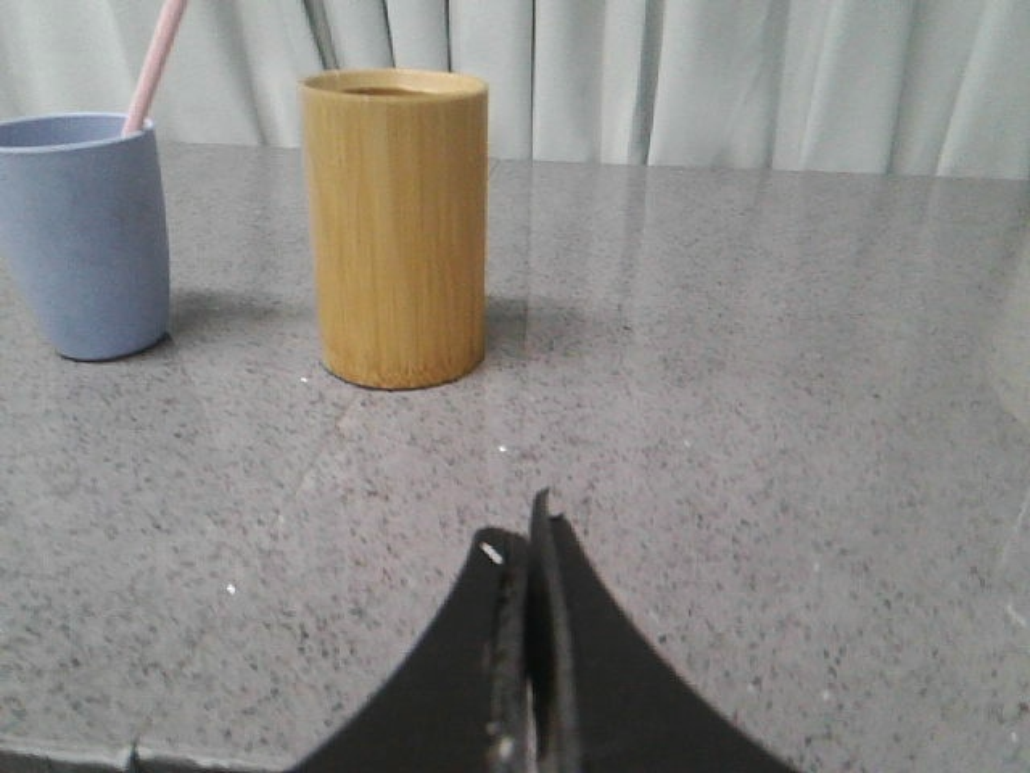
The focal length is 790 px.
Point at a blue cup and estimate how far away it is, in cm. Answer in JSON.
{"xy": [84, 234], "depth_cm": 34.9}
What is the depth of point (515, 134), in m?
0.75
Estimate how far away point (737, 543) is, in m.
0.27
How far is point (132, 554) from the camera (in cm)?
26.7
